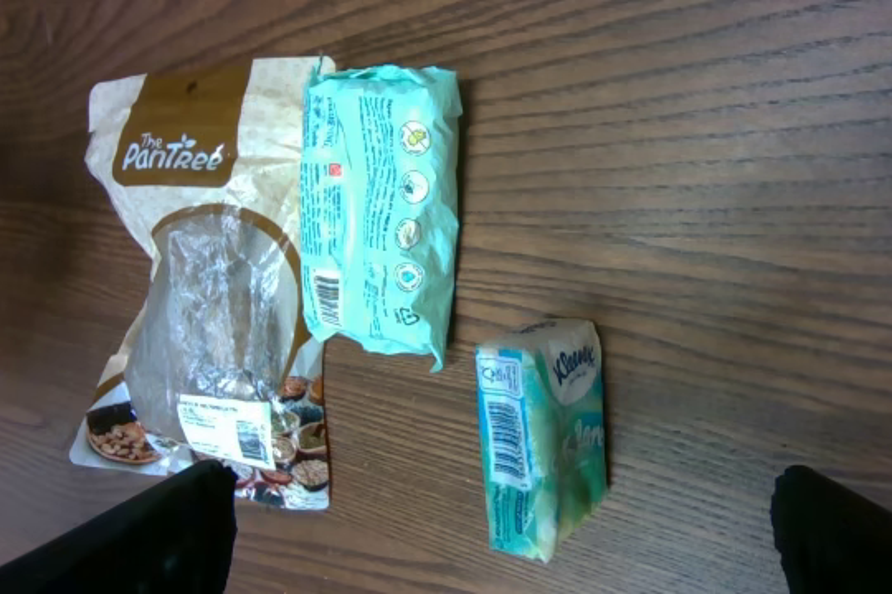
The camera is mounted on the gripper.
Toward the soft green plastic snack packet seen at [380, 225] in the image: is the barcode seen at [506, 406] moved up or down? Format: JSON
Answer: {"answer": "up"}
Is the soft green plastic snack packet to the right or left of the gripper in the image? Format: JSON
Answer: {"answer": "left"}
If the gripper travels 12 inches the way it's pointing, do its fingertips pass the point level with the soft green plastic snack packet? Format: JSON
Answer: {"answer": true}
